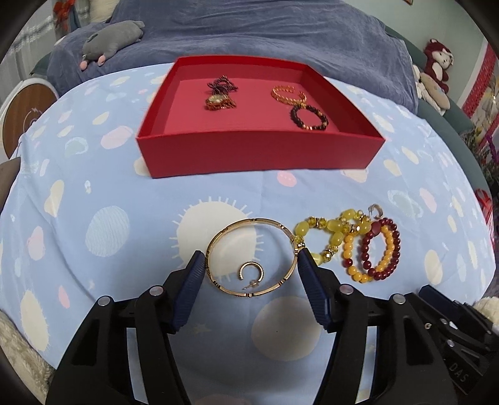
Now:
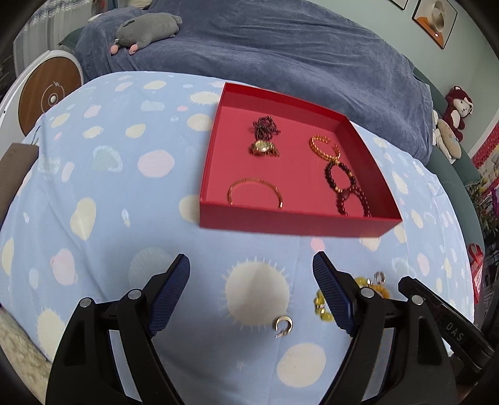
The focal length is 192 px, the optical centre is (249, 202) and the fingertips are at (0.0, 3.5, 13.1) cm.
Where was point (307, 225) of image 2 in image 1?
[269, 150]
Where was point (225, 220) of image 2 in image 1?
[173, 160]
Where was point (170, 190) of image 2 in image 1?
[127, 154]
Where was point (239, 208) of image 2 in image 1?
[183, 136]
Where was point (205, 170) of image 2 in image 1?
[149, 114]
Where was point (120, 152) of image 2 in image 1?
[87, 138]
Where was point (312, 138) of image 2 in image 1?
[273, 89]
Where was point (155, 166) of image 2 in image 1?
[115, 139]
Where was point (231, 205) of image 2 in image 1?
[174, 134]
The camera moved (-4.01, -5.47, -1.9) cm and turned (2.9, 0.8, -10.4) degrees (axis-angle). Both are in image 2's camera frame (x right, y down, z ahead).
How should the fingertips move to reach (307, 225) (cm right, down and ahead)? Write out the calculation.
In image 1: (269, 150)
Lens distortion: small
Without the rotation = (269, 150) rotated by (-2.9, -0.8, 10.4) degrees = (274, 164)
Shift in y = 164 - 225 = -61 px
Pixels from centre = 164 - 202 = -38 px
Depth = (focal length * move down - pixels from centre * move ahead) / shift = (192 * (-5.47) - (-38) * (-1.9)) / (-61) = (-1050.24 - 72.2) / (-61) = -1122.44 / (-61) = 18.4 cm
Right of the camera ~ 5.8 cm
Down from the camera ~ 2.3 cm
From the fingertips = (right, down, depth) - fingertips = (5.8, 2.3, 18.4) - (0.0, 3.5, 13.1) = (5.8, -1.2, 5.3) cm
Between the fingers? no
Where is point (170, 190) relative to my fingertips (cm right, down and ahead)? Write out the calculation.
In image 1: (127, 154)
Lens distortion: too large to triangulate
Depth by eye ~ 19.6 cm
Right of the camera ~ -8.6 cm
Down from the camera ~ -1.3 cm
From the fingertips = (right, down, depth) - fingertips = (-8.6, -1.3, 19.6) - (0.0, 3.5, 13.1) = (-8.6, -4.8, 6.5) cm
Between the fingers? no
